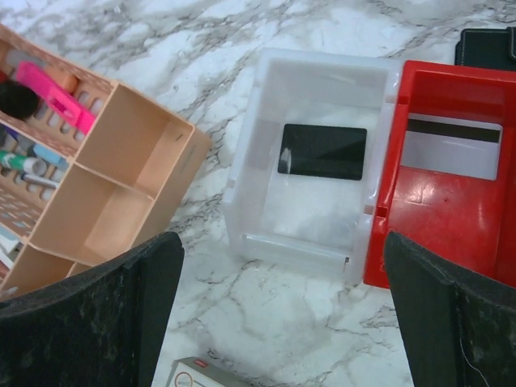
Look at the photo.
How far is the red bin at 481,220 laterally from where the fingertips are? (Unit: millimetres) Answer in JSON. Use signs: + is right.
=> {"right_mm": 174}
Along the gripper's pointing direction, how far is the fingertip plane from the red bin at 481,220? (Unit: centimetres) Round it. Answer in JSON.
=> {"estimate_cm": 10}
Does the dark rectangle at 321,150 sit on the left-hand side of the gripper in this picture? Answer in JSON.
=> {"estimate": false}
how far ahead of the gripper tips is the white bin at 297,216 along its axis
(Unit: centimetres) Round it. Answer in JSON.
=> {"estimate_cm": 13}
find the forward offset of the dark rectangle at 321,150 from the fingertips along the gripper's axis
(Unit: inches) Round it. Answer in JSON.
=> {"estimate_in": 7}
